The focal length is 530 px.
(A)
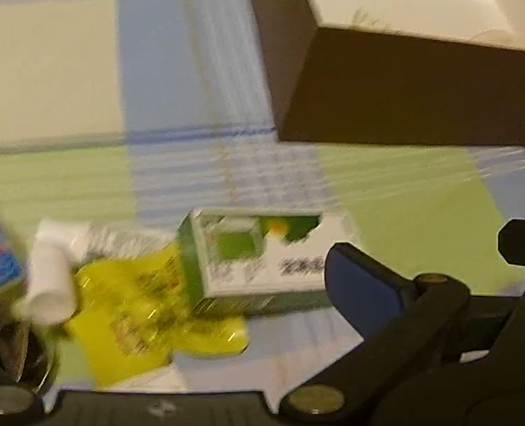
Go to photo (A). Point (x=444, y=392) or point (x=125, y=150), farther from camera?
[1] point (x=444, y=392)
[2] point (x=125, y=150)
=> 2
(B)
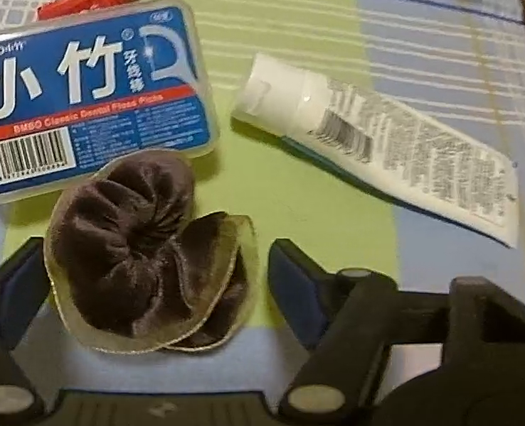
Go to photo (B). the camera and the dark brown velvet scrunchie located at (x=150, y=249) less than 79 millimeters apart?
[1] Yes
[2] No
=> 2
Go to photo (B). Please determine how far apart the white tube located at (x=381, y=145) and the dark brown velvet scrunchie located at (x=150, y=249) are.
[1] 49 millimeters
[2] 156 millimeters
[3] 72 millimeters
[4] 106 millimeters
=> 4
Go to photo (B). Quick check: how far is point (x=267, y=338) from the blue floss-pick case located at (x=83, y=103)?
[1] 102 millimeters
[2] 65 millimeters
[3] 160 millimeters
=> 1
